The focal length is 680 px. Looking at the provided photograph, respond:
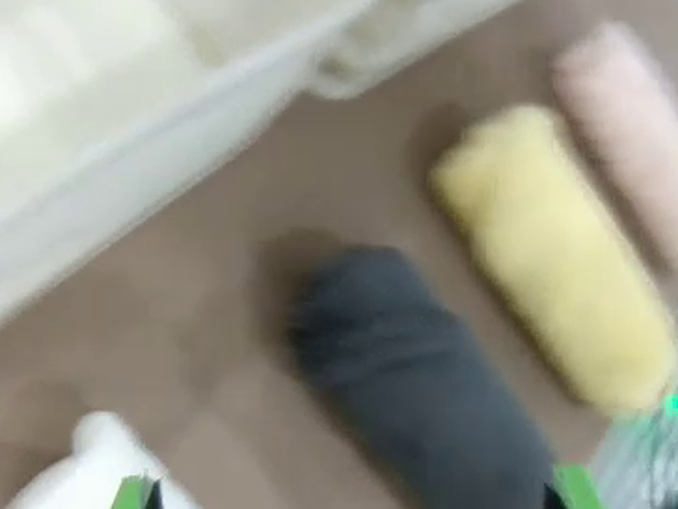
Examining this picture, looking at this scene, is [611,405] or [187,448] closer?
[187,448]

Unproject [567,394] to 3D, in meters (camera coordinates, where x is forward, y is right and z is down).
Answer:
(0.454, 0.163, 0.098)

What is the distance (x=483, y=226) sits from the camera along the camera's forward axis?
40.5 cm

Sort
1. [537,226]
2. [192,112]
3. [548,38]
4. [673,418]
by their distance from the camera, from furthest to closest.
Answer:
[673,418] > [548,38] > [537,226] > [192,112]

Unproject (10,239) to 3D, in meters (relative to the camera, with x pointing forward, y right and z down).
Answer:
(0.195, -0.103, -0.006)

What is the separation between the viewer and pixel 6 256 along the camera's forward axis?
20.6 centimetres

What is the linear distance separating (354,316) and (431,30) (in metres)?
0.20

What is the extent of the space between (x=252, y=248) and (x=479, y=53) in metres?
0.25

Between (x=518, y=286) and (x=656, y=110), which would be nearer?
(x=518, y=286)

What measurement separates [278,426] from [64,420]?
0.11 meters

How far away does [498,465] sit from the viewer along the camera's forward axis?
0.32m

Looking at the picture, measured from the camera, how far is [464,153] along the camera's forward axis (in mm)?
404

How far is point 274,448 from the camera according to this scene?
13.40 inches

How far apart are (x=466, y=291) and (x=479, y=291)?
0.01m

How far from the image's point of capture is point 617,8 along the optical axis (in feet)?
2.05

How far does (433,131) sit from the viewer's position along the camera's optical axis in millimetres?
450

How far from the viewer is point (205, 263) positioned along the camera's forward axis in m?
0.35

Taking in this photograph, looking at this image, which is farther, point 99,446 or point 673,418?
point 673,418

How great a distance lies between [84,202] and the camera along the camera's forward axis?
22.4cm

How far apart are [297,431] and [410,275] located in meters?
0.10

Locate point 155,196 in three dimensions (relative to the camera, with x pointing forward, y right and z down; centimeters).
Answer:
(31.4, -8.8, -2.8)

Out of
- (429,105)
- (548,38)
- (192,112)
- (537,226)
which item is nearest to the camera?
(192,112)

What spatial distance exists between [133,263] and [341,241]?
12.3cm
